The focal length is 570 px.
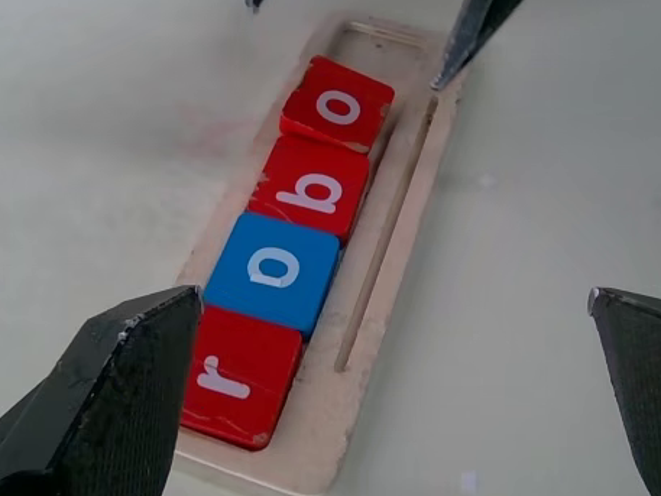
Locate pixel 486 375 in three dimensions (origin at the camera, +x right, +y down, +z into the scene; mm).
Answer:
(43, 35, 156)

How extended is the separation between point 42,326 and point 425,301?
10.7 centimetres

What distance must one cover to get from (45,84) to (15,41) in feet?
0.082

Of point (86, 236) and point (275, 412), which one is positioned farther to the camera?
point (86, 236)

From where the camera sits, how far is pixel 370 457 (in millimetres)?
144

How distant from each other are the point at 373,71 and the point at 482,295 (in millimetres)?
93

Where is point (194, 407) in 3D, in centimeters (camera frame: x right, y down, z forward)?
(-3.3, 3.9, 13.9)

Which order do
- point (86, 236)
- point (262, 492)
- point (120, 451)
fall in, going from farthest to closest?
point (86, 236) > point (262, 492) > point (120, 451)

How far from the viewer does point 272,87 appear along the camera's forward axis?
204 millimetres

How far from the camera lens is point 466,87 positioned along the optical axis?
209 mm

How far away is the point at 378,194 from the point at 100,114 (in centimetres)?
9.8

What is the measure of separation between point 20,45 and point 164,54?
0.051 metres

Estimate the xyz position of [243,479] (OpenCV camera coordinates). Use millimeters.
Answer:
(-21, 57, 139)

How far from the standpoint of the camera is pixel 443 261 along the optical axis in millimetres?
173

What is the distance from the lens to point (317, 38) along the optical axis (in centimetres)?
21.6

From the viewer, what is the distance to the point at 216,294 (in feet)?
0.501

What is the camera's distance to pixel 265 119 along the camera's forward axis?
195mm

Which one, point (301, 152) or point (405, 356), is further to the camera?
point (301, 152)

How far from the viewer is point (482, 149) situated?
0.195m

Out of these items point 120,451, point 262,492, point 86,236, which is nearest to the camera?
point 120,451

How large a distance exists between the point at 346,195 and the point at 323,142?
22 millimetres

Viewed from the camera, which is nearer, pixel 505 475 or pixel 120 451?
pixel 120 451

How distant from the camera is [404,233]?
173mm
